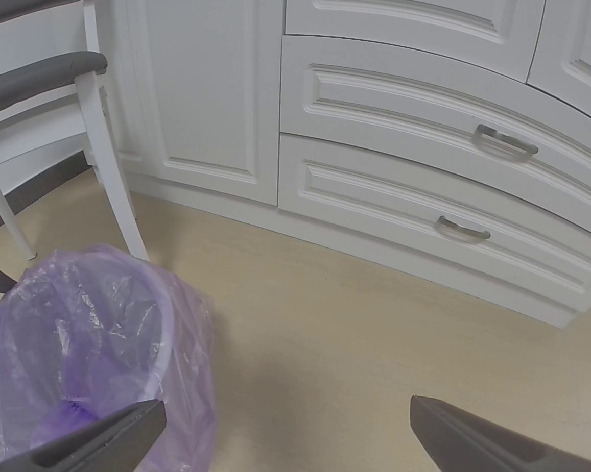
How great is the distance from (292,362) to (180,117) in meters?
0.60

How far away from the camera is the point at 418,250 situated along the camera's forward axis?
0.56 m

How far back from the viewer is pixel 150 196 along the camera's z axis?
2.695 ft

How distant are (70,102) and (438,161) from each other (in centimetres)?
54.4

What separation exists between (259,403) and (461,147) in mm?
530

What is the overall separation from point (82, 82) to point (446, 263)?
2.269 feet

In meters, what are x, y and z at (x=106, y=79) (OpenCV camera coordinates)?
(-0.517, -0.459, 0.590)

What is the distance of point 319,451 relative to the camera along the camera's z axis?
0.978 feet

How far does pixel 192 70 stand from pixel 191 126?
134 millimetres

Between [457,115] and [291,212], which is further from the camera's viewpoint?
[291,212]

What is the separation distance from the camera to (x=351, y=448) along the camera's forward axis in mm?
302

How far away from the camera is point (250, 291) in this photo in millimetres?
531

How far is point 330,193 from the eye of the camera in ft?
1.85

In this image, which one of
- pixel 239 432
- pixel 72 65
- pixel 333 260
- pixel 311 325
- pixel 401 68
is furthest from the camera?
pixel 333 260

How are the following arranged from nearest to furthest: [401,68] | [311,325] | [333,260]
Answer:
[401,68]
[311,325]
[333,260]

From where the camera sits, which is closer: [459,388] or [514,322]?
[459,388]

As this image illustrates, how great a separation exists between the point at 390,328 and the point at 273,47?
0.57 m

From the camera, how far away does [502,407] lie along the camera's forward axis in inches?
13.54

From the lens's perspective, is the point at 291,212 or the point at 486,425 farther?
the point at 291,212

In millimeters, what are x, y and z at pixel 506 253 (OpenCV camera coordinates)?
(435, 24, 463)

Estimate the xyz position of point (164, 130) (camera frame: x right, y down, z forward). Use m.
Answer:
(-0.336, -0.282, 0.631)

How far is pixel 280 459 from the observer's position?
0.938 feet

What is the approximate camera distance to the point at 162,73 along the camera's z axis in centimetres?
53.6
